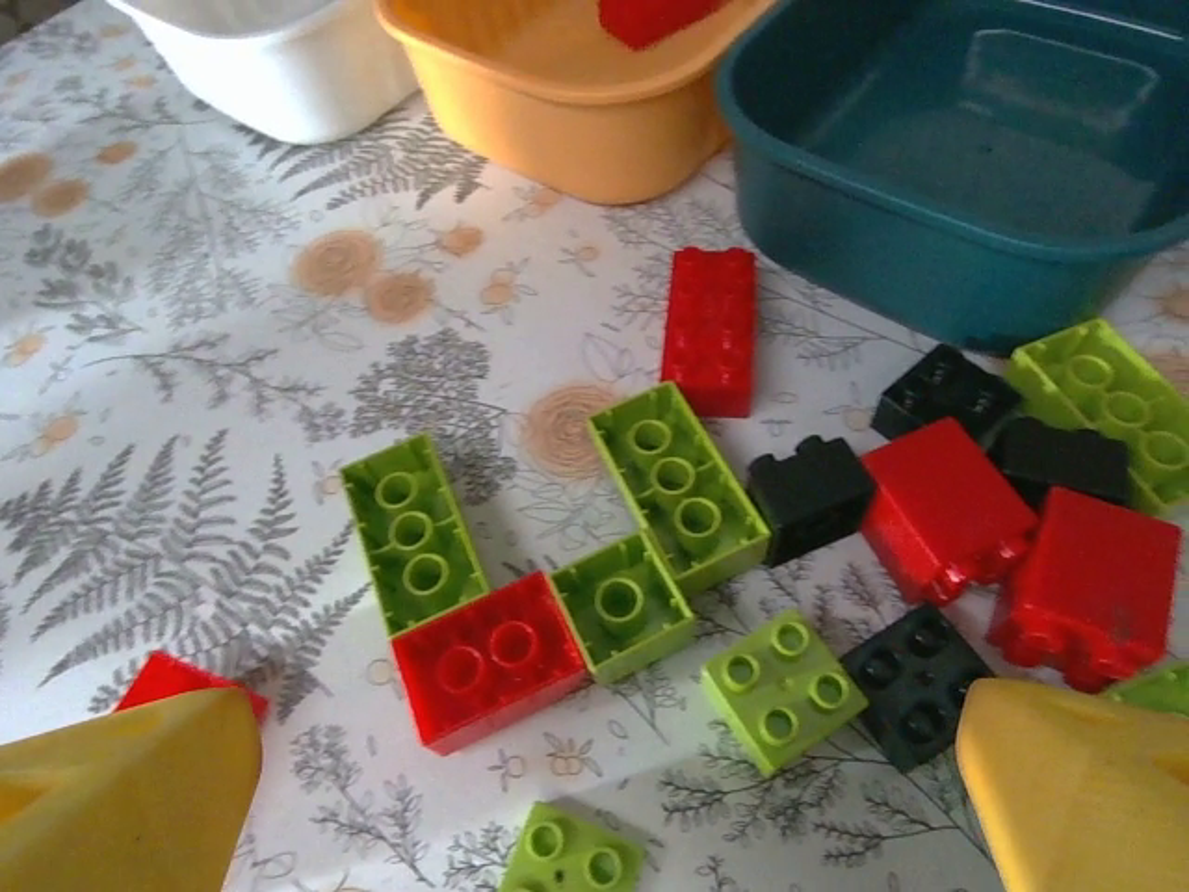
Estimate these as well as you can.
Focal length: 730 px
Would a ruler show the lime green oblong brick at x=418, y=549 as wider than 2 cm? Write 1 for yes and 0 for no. 1
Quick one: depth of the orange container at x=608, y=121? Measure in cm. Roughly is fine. Looks like 27 cm.
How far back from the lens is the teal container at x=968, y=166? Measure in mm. Roughly 309 mm from the viewpoint.
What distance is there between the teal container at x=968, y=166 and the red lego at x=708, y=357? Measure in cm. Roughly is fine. Just about 16 cm.
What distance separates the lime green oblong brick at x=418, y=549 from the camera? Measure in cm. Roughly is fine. 22 cm from the camera.
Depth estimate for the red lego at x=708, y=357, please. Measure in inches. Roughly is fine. Maybe 10 in.
